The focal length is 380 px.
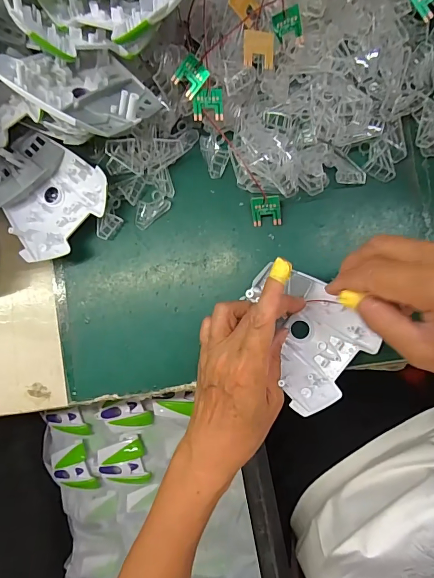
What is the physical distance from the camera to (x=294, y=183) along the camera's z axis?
12.50 inches

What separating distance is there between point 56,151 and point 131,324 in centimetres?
17.8

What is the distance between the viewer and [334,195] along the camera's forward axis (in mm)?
328

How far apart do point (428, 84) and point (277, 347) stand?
242 mm

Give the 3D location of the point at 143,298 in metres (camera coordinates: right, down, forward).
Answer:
(-0.069, 0.009, 0.361)

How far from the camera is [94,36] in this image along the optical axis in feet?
0.907

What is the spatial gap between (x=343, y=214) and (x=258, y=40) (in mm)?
152

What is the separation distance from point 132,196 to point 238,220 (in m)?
0.104

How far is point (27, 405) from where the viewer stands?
37.6 centimetres

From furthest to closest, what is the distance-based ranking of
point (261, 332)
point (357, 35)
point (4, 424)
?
point (4, 424), point (357, 35), point (261, 332)

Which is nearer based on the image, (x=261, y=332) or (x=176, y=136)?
(x=261, y=332)

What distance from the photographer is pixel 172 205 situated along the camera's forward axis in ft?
1.171

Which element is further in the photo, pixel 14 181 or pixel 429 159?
pixel 14 181

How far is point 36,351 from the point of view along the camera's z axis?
37.7 cm

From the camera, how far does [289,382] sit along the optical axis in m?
0.318

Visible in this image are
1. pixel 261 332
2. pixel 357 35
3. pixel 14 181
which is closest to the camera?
pixel 261 332

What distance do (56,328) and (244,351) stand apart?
0.671 ft

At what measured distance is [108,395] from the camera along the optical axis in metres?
0.363

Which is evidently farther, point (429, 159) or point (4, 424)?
point (4, 424)

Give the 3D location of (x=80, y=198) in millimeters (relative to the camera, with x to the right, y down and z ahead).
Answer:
(-129, -85, 360)

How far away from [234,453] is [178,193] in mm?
228

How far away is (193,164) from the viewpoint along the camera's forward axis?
1.155ft

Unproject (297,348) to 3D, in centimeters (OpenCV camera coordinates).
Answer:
(6.9, 5.2, 33.1)
